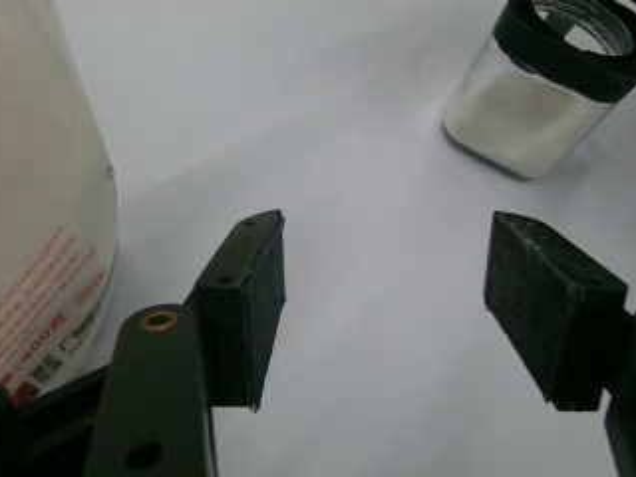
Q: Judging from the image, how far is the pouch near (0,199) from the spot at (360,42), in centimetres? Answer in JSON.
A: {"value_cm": 25.1}
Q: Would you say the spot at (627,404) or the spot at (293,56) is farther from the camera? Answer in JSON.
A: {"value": "spot at (293,56)"}
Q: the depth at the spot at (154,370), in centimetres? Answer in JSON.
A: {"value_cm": 6.2}
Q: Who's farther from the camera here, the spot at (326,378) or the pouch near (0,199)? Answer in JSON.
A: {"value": "spot at (326,378)"}
